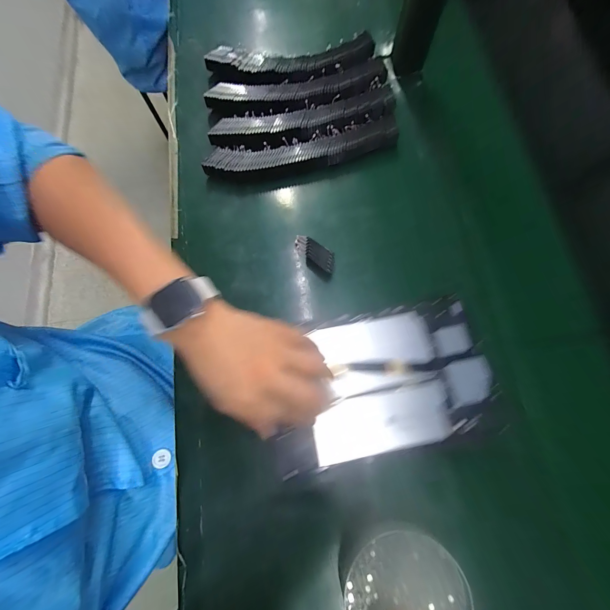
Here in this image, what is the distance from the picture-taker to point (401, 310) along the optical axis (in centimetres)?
31.0

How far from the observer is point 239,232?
14.53 inches

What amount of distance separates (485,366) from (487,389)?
2.5 cm

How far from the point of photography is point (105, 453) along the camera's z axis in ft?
0.880

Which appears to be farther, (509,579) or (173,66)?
(173,66)

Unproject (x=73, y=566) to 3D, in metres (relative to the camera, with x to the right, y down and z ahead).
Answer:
(-0.163, 0.185, 0.192)

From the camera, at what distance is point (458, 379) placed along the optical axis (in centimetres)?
29.2

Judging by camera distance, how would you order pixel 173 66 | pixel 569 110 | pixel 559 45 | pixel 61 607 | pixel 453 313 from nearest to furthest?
1. pixel 61 607
2. pixel 453 313
3. pixel 173 66
4. pixel 559 45
5. pixel 569 110

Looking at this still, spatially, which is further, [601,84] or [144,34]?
[144,34]

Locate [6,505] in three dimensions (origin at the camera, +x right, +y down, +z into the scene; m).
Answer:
(-0.182, 0.122, 0.167)

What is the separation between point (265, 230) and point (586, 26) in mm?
796

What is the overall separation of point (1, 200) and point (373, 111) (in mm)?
428

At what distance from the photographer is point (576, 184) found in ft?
2.418

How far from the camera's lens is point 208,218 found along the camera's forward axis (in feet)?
1.214

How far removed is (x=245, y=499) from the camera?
0.292 meters

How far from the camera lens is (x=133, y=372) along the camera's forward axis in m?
0.345

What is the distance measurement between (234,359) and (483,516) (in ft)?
1.622

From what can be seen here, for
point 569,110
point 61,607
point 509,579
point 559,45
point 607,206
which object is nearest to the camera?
point 61,607

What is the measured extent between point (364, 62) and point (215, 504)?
2.015ft

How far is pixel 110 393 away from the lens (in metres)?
0.307

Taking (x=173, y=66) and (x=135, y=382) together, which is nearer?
(x=135, y=382)

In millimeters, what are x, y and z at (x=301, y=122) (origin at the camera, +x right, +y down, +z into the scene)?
(-4, -254, 380)

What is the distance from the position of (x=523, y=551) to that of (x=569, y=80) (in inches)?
36.34
